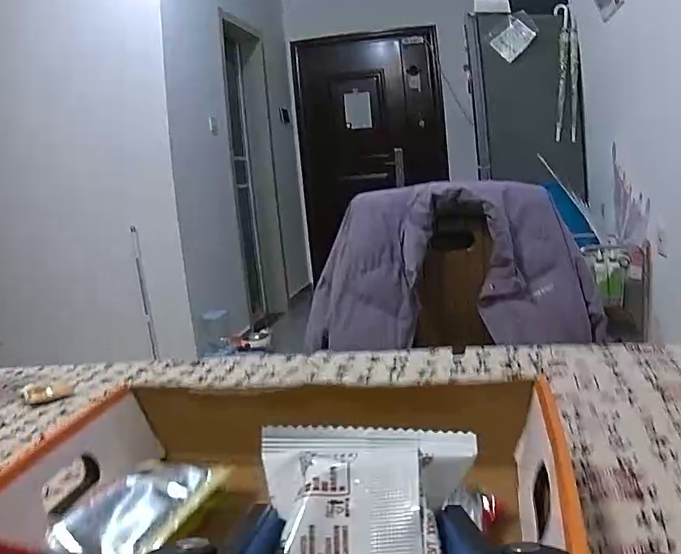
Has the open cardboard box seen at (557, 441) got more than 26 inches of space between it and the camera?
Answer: no
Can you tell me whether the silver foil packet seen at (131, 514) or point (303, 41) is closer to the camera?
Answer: silver foil packet seen at (131, 514)
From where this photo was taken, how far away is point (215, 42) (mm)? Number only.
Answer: 3375
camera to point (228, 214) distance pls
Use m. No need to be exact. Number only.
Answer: 3.51
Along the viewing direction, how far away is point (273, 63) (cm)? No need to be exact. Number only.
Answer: 434
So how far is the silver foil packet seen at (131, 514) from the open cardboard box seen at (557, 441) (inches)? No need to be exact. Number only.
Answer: 9
